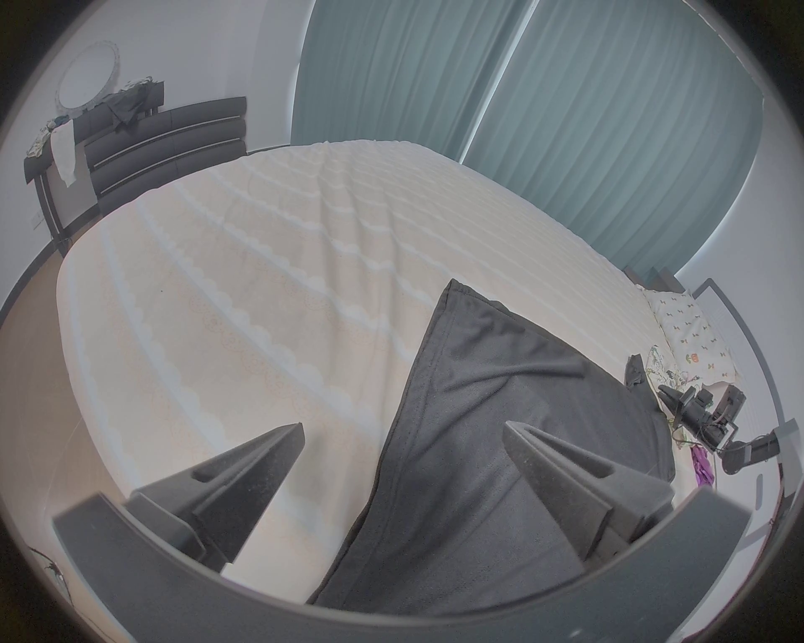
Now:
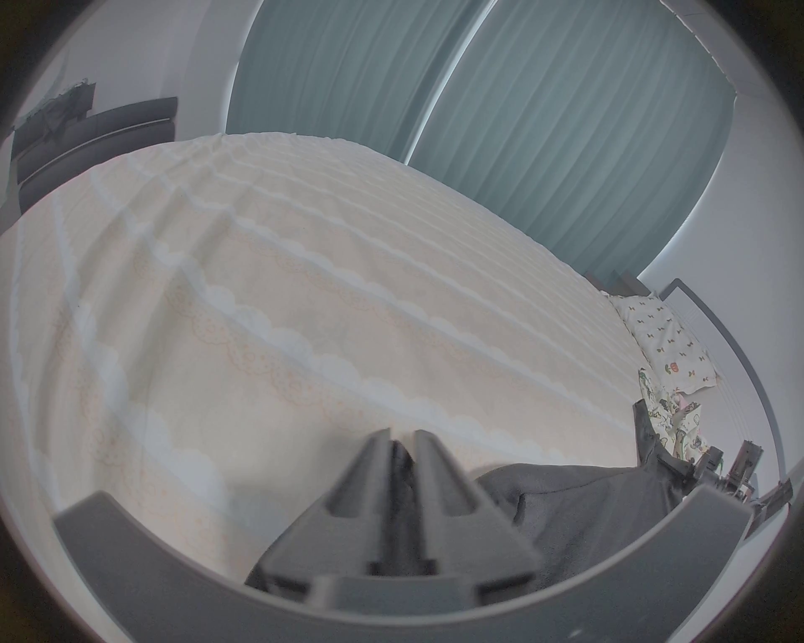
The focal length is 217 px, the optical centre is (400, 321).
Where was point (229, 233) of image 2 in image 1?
[396, 221]
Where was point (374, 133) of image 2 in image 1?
[432, 134]
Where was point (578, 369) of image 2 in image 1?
[581, 315]
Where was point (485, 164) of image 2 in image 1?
[532, 163]
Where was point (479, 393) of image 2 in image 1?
[515, 299]
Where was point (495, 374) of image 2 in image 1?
[523, 296]
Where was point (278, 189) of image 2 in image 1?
[400, 196]
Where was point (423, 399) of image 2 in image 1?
[492, 293]
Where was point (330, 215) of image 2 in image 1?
[435, 215]
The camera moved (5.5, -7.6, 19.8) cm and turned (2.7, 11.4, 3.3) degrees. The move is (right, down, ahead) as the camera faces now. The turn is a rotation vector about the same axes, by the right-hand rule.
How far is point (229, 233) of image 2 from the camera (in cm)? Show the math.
In image 1: (396, 221)
Lens distortion: too large to triangulate
Depth ≈ 14.1 cm
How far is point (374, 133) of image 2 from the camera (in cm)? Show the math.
In image 1: (432, 134)
Lens distortion: too large to triangulate
Depth ≈ 101.7 cm
